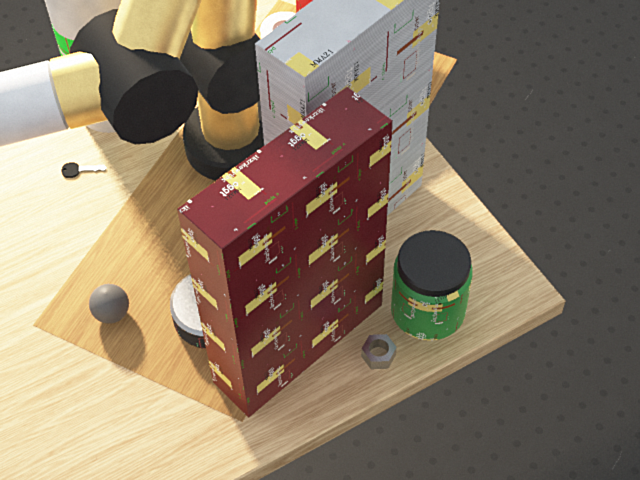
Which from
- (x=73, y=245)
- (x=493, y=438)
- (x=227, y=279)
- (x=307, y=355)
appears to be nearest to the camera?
(x=227, y=279)

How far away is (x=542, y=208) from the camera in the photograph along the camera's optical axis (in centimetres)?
216.6

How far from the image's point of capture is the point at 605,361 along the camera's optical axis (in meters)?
1.963

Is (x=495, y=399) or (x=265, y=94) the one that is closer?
(x=265, y=94)

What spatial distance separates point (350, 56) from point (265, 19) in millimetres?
470

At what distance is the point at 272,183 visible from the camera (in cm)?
88.5

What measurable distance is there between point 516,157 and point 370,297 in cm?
119.0

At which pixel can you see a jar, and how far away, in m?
(431, 285), 1.067 m

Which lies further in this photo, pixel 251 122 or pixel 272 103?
pixel 251 122

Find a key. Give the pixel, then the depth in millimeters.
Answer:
(76, 169), 1285 millimeters

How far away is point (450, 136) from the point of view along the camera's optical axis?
2.280 metres

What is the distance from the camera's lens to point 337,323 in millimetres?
1111

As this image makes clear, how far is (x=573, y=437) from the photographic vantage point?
187.7 centimetres

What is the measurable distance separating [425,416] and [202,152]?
2.747ft

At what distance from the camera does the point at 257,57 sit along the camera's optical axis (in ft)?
3.154

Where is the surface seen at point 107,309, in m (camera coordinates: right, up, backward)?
(-0.224, -0.073, -1.132)

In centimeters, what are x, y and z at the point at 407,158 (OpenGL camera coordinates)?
(9.7, 9.0, -118.9)

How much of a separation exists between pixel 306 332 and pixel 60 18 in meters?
0.444

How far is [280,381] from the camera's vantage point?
3.598ft
